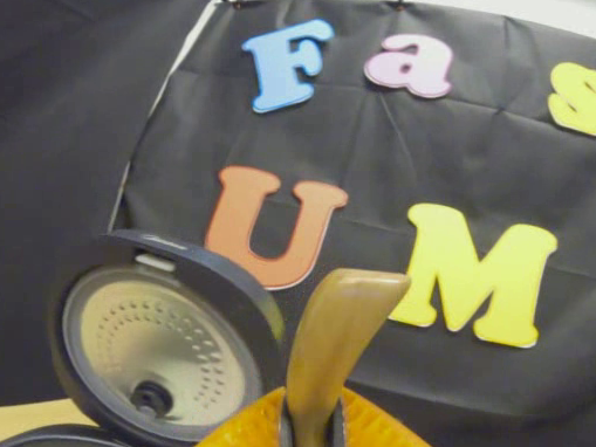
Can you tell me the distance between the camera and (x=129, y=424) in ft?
0.967

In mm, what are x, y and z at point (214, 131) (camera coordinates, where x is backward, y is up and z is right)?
(-890, 259, -205)

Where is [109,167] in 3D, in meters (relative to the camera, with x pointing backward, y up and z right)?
(-0.818, 0.158, -0.454)

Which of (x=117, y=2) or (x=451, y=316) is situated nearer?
(x=451, y=316)

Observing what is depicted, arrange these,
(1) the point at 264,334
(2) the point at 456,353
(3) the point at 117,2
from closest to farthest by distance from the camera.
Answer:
(1) the point at 264,334 → (2) the point at 456,353 → (3) the point at 117,2

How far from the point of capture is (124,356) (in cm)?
29.8

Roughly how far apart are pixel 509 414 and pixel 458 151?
27.62 inches

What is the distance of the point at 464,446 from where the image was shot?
2.019 feet

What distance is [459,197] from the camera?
2.689 feet

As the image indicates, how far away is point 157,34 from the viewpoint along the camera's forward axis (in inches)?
35.18

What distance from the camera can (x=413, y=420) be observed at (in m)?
0.674

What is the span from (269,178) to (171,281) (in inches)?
24.02

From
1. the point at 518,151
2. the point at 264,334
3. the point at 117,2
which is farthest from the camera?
the point at 117,2

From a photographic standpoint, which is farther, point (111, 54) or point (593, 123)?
point (111, 54)

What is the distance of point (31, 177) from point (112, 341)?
74.3 centimetres

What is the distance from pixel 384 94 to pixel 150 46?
2.174 feet

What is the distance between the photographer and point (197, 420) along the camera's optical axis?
295 mm

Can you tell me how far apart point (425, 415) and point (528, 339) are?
29.3cm

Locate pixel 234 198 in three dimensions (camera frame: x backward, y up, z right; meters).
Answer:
(-0.835, 0.065, -0.142)

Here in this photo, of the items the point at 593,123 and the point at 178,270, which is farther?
the point at 593,123

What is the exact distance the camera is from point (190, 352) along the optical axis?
11.22 inches

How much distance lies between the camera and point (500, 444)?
0.589 m

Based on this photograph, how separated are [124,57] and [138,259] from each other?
89.9 cm
